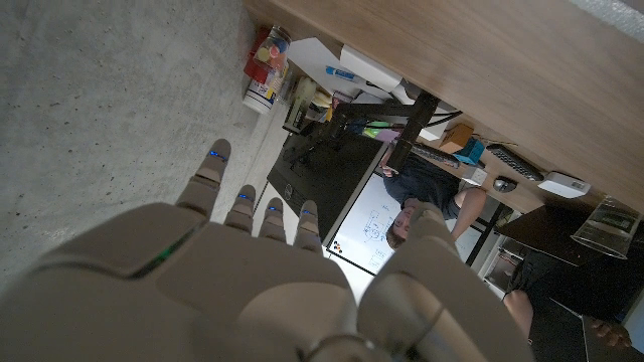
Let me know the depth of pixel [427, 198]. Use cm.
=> 153.2 cm
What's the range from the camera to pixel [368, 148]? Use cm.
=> 73.6 cm
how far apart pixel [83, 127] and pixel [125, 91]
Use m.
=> 0.091 m
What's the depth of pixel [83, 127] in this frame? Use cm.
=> 37.1 cm
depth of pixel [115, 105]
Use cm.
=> 40.6 cm
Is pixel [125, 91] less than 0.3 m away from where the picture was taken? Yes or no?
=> no
